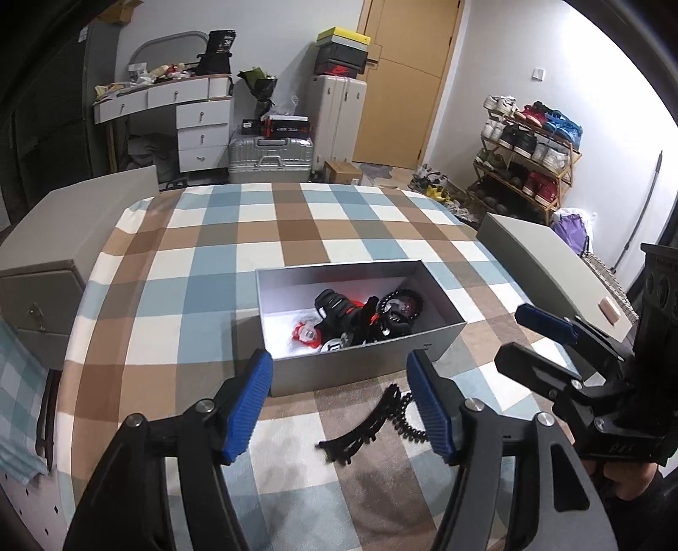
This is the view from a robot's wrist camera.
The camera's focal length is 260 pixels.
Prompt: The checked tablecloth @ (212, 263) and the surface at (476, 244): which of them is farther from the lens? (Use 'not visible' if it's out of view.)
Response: The surface at (476, 244)

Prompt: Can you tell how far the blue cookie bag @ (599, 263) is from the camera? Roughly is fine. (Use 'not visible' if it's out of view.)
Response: not visible

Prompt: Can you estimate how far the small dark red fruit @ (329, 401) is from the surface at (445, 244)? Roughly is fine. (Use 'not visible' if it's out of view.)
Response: not visible

